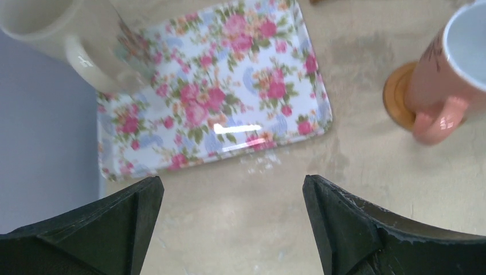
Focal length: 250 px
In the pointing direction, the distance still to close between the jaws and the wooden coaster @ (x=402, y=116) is 12.3 cm.
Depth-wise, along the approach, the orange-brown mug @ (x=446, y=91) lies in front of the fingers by 7.9 cm.
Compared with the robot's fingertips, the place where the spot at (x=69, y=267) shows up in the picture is lower.
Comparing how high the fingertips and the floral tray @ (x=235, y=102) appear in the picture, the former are lower.
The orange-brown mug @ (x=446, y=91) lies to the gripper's right.
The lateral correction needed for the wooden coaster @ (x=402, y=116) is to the right.
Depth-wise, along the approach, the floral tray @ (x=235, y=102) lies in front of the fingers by 16.7 cm.
